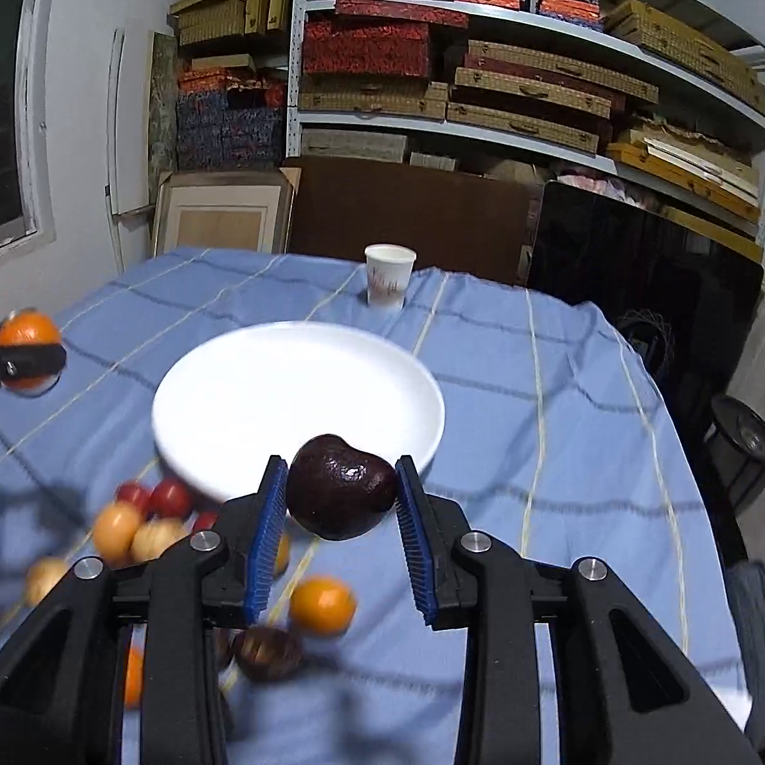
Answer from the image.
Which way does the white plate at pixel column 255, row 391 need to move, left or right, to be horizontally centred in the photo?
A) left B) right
B
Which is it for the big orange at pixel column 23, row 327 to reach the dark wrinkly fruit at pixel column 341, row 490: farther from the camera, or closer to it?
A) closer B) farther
A
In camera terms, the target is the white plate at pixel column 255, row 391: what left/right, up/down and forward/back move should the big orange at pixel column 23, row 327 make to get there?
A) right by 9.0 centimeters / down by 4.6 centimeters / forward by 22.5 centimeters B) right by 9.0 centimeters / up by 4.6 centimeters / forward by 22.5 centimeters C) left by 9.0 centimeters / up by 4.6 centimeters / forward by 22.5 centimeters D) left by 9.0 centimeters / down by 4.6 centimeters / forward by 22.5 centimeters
A
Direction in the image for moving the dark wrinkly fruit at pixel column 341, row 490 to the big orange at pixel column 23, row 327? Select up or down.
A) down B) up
B
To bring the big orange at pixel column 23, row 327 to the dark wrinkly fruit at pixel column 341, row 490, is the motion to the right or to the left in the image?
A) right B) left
A
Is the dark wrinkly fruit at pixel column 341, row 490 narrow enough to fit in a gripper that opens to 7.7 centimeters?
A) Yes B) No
A
